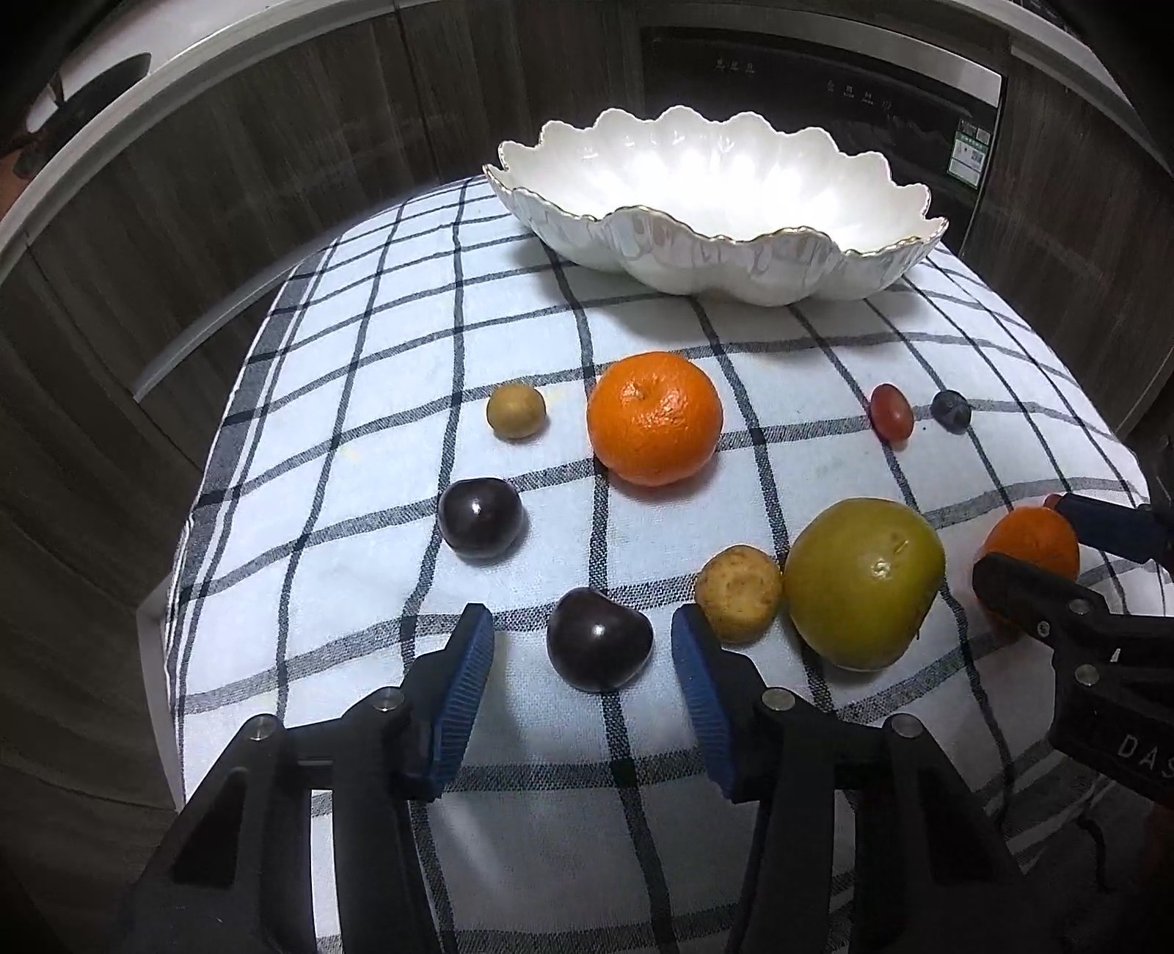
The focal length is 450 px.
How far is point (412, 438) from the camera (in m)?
0.18
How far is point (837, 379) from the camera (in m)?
0.18
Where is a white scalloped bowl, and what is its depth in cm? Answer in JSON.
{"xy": [687, 203], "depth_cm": 28.5}
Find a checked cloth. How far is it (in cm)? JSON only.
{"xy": [580, 829], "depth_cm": 9.9}
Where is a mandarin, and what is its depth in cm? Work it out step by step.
Position in the image: (654, 409)
Edges: (589, 437), (719, 399)
Apparent size = sqrt((719 - 589)^2 + (437 - 399)^2) = 135 px
Actual size: about 4.5 cm
Distance = focal length * actual size / apparent size = 450 * 4.5 / 135 = 15.0 cm
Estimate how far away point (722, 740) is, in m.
0.07
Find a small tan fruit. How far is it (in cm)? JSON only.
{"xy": [739, 584], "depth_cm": 11.5}
